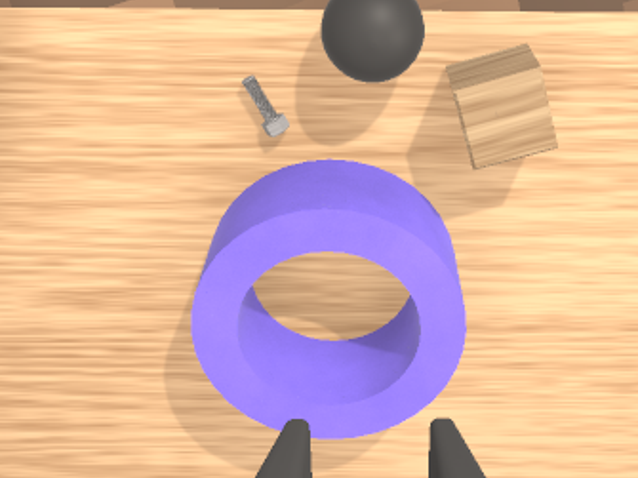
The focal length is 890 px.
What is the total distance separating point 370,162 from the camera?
0.386m

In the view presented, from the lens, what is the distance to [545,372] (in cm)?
43.5

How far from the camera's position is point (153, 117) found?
14.98 inches

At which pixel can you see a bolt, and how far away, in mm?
[265,107], 368 mm

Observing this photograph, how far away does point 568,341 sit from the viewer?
16.76 inches

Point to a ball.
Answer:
[372, 29]

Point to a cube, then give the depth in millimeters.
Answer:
(501, 105), 334 millimeters
